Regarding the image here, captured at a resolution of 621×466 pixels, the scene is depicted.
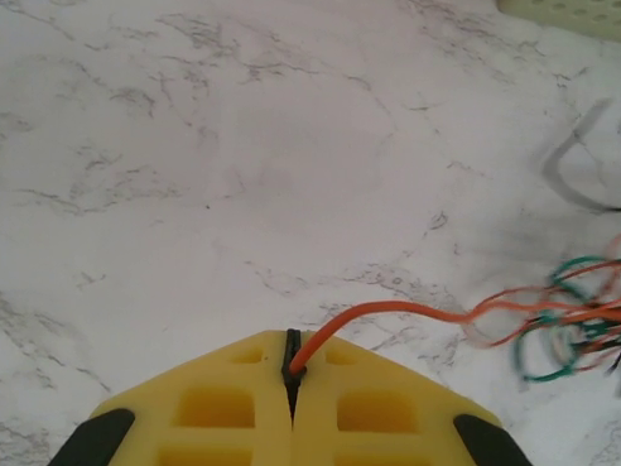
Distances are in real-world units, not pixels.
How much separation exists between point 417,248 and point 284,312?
86 mm

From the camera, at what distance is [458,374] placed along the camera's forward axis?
284 mm

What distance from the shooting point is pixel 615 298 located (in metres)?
0.31

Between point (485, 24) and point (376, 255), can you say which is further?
point (485, 24)

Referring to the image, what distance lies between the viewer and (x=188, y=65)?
277 mm

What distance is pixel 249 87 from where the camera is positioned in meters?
0.28

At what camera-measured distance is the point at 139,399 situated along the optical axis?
2.67 inches

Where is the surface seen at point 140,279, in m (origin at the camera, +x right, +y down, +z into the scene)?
(-0.089, 0.024, 0.255)

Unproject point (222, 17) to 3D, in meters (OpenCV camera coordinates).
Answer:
(-0.052, -0.129, 0.286)

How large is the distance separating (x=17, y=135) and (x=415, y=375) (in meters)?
0.26

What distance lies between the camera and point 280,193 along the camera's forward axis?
0.912ft

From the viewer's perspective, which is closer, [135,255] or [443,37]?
[135,255]

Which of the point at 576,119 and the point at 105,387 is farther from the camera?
the point at 576,119

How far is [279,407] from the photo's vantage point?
0.07m

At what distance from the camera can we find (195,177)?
269mm

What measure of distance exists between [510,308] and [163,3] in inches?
10.74

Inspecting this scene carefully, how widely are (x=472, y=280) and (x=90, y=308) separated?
213 millimetres

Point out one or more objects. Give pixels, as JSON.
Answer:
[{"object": "cables", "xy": [620, 315]}]
